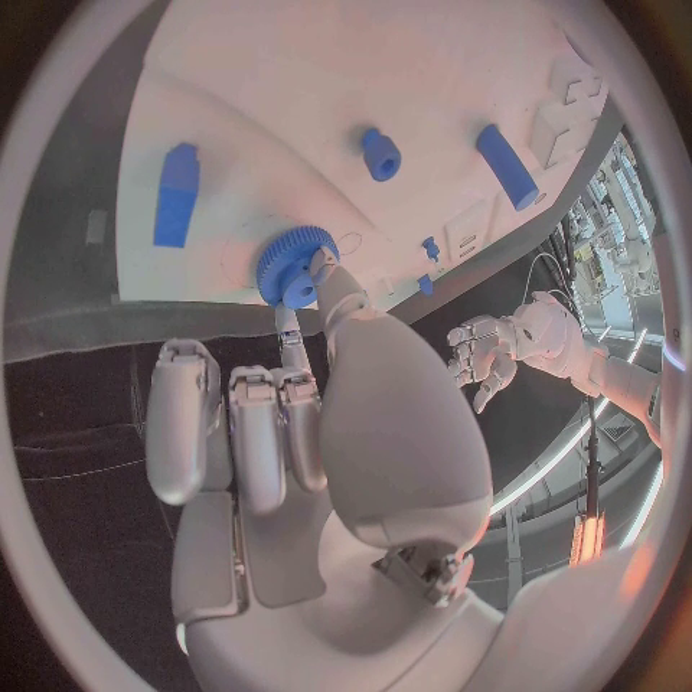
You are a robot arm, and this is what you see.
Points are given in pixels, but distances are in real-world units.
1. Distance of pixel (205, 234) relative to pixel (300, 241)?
2 inches
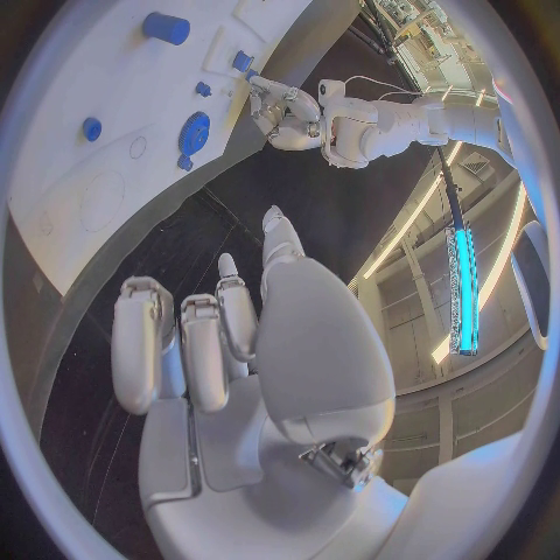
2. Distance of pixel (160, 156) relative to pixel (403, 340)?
121 inches
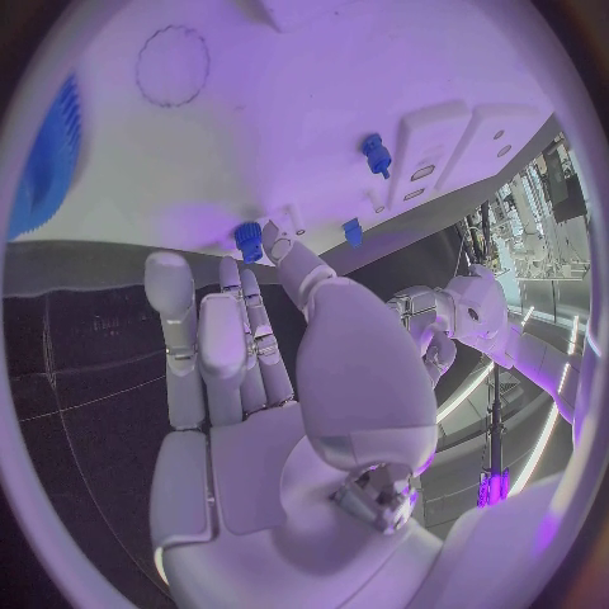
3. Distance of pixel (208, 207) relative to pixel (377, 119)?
4 inches
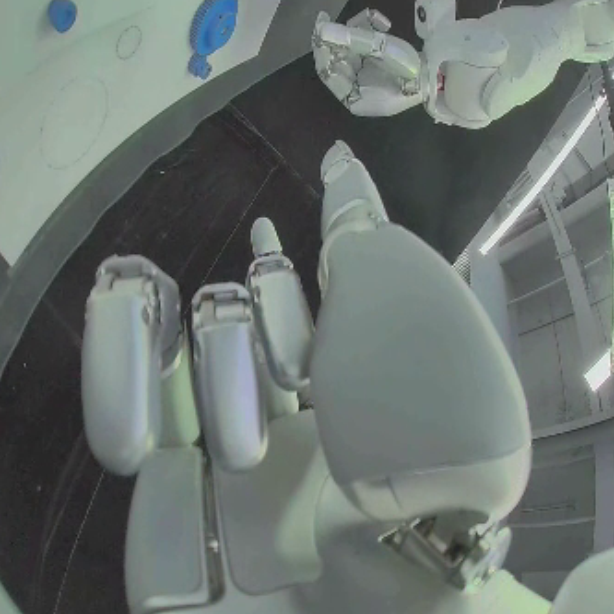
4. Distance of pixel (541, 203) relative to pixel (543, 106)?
71 inches
